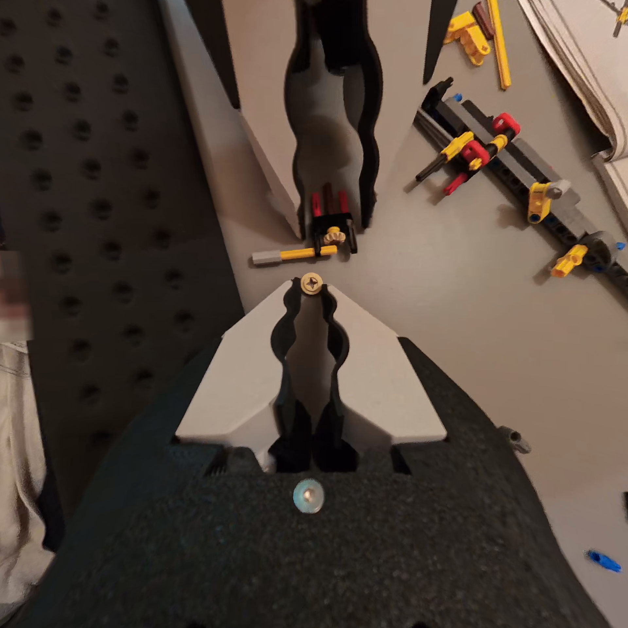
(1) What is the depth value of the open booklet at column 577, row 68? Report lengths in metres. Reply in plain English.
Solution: Looking through the camera, the open booklet at column 577, row 68 is about 0.170 m away.
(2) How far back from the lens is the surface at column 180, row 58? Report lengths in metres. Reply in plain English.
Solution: In this image, the depth of the surface at column 180, row 58 is roughly 0.162 m.
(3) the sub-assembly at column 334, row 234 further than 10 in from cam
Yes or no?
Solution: no
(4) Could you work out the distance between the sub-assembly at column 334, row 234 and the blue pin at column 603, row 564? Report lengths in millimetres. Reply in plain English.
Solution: The estimated distance from the blue pin at column 603, row 564 to the sub-assembly at column 334, row 234 is 230 mm.
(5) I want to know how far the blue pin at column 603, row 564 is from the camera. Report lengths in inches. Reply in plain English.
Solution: The distance from the camera to the blue pin at column 603, row 564 is 5.6 in.
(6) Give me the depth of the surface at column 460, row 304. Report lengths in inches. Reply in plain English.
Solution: The estimated depth of the surface at column 460, row 304 from the camera is 6.3 in.
